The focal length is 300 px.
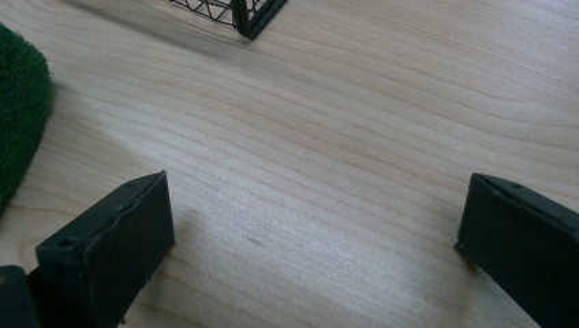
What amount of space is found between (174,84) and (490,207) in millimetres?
120

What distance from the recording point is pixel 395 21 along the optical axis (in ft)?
0.466

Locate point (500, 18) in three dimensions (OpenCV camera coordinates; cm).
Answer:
(10.2, -7.0, 14.3)

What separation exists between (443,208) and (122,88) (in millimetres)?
134

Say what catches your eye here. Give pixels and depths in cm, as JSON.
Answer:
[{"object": "sponge", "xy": [17, 116], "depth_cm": 10.3}]

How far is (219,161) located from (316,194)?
0.123ft

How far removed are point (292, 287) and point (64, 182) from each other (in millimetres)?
89

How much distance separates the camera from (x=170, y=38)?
0.453 ft

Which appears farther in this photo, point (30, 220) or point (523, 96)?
point (523, 96)

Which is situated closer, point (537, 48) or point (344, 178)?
point (344, 178)

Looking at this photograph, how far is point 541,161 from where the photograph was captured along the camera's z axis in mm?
108

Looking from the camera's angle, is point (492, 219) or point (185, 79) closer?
point (492, 219)

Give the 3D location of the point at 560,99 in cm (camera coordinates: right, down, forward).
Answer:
(11.1, -2.6, 12.0)

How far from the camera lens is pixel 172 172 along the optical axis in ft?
0.354

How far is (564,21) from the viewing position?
14.1cm

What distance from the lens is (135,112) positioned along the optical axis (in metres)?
0.119

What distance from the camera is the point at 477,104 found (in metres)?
0.119

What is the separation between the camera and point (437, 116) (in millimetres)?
117
